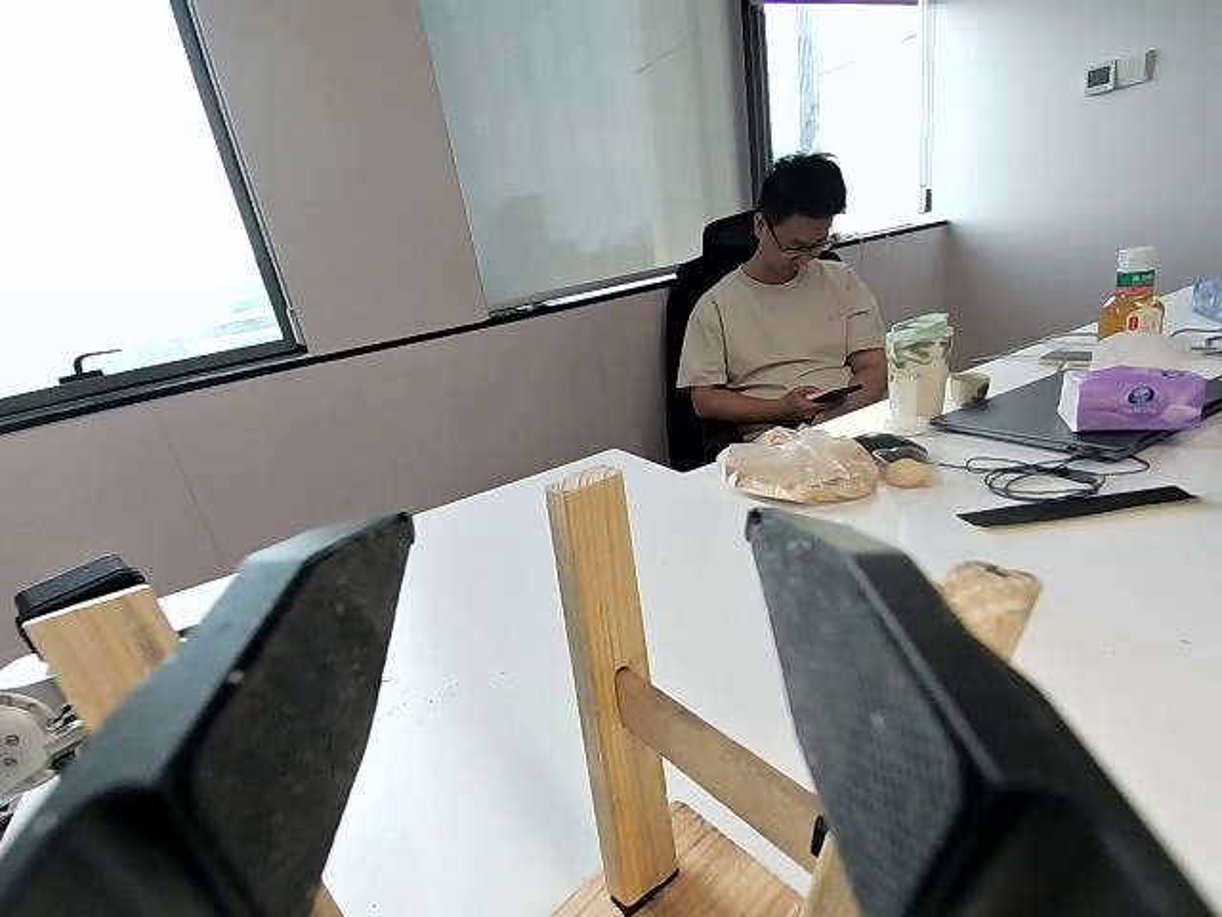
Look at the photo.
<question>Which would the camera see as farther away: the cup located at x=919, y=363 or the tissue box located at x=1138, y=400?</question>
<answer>the cup</answer>
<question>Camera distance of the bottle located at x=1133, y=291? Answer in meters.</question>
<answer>0.747m</answer>
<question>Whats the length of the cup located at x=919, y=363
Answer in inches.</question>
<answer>5.7in</answer>
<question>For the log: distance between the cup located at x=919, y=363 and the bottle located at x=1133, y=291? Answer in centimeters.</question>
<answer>25.8cm</answer>
